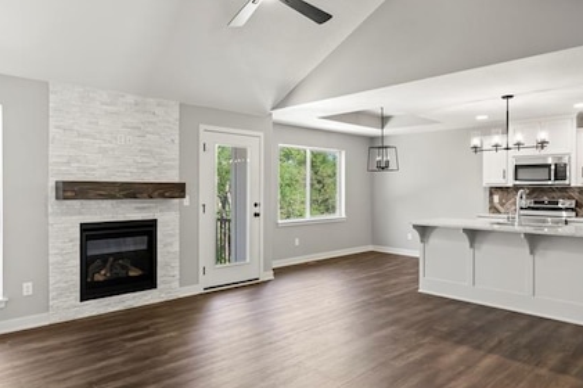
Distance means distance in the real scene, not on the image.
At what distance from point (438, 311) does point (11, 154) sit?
485 centimetres

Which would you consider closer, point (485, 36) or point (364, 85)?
point (485, 36)

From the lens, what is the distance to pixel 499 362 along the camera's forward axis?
334 cm

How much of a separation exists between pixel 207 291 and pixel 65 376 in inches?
103

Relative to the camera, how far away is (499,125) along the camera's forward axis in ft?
24.4

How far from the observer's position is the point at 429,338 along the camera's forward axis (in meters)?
3.85

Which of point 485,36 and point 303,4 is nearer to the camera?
point 303,4

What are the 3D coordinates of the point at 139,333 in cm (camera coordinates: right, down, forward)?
(-150, 138, 399)

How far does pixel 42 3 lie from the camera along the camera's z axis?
3361 mm

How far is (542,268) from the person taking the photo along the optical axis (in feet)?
15.0

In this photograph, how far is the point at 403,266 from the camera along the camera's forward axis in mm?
7432

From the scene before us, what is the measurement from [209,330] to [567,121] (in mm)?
6026

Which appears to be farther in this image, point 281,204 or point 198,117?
point 281,204

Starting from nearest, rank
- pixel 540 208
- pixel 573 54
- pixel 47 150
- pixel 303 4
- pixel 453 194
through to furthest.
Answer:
pixel 303 4 < pixel 573 54 < pixel 47 150 < pixel 540 208 < pixel 453 194

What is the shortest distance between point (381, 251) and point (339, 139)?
2648 millimetres

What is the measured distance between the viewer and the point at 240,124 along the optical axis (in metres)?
6.05

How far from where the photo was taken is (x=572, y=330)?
4085 mm

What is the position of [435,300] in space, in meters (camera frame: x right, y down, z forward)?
(1.82, 1.35, 5.20)

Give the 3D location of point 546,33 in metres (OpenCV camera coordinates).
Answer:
(2.12, -1.32, 3.50)

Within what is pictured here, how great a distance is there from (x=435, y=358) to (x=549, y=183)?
14.5ft

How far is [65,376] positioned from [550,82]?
5355 mm

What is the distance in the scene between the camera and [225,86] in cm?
519

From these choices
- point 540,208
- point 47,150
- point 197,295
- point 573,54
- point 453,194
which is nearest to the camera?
point 573,54
